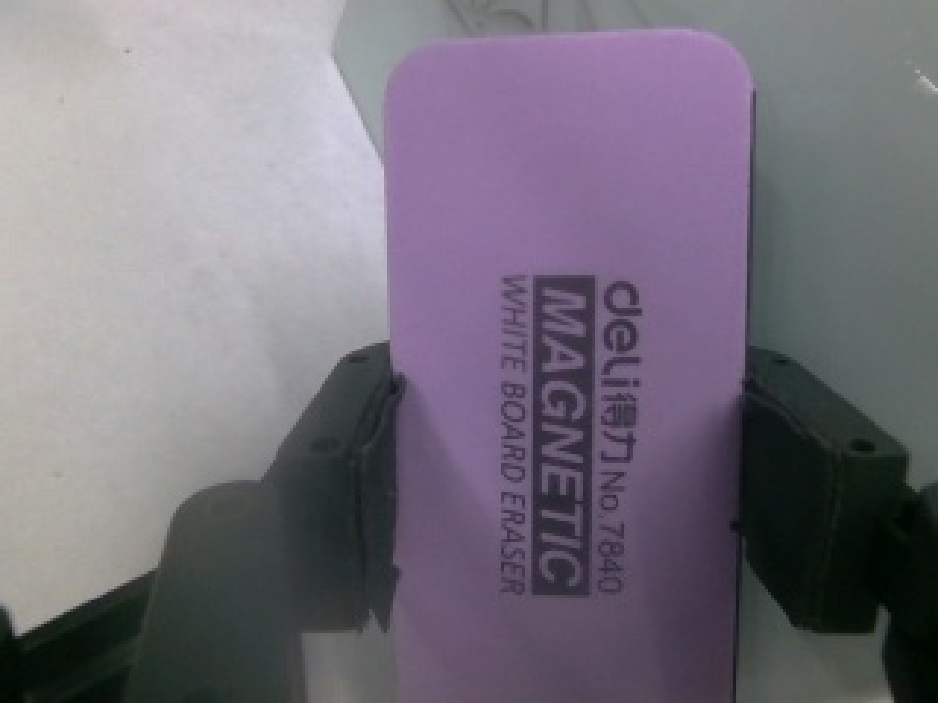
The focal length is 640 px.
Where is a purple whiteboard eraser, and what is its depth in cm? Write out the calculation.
Position in the image: (570, 139)
Edges: (397, 367), (743, 367)
Size in pixels = 743 - 397 = 346 px
Physical size ~ 4.6 cm
Distance = focal length * physical size / size in pixels = 640 * 4.6 / 346 = 8.5 cm
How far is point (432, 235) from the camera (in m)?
0.083
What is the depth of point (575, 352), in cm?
8.5
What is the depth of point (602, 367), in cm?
8.5
